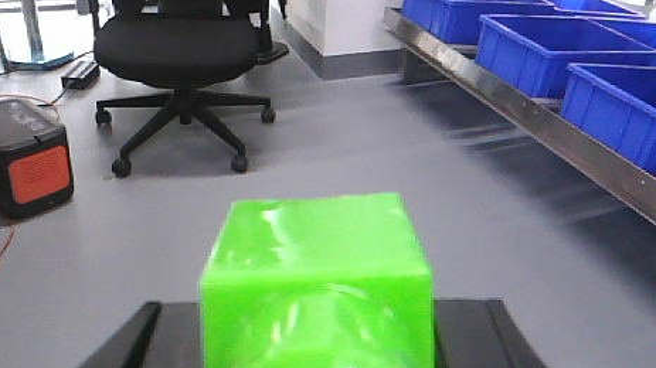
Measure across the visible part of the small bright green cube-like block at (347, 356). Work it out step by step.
Physical size ≈ 3.1 cm
Edge pixels: (205, 358), (434, 356)
Size in the image = √((434 − 205)² + (358 − 356)²) = 229 px
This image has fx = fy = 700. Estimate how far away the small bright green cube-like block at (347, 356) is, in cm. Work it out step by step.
Depth = focal length × physical size ÷ size in the image = 700 × 3.1 ÷ 229 = 9.5 cm
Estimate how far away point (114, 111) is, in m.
2.586
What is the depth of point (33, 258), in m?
1.850
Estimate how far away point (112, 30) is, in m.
2.194
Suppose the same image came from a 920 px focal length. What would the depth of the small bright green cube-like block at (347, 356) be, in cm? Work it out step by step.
Depth = focal length × physical size ÷ size in the image = 920 × 3.1 ÷ 229 = 12.5 cm
